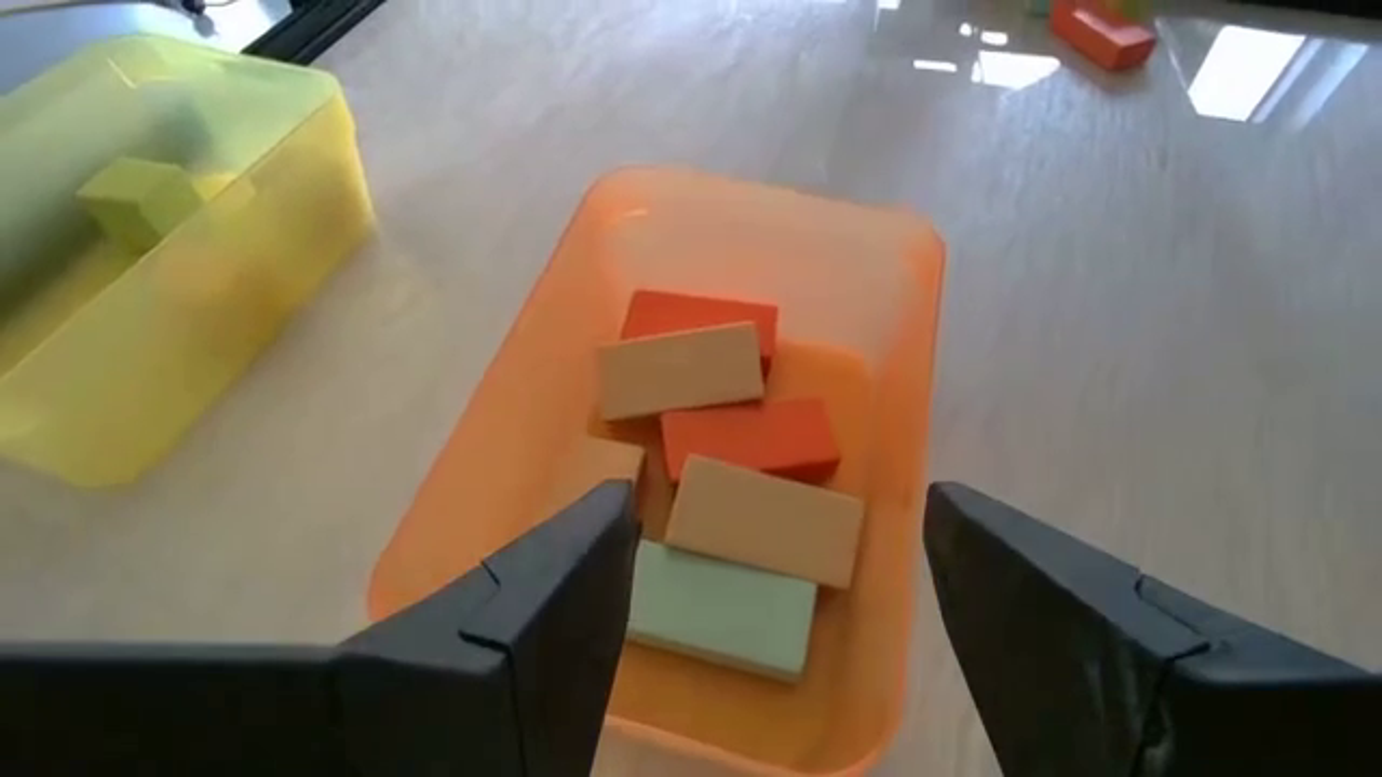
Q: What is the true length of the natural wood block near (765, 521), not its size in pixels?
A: 59 mm
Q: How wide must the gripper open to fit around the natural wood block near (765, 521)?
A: 31 mm
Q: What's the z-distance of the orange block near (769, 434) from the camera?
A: 246 mm
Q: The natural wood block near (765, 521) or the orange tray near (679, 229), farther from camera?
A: the orange tray
